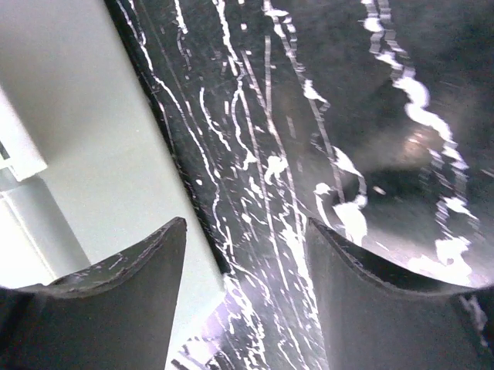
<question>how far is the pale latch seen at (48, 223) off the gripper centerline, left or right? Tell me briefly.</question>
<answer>Probably 10.9 centimetres left.</answer>
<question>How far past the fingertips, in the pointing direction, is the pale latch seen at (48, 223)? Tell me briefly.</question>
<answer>Around 1.0 centimetres to go.</answer>
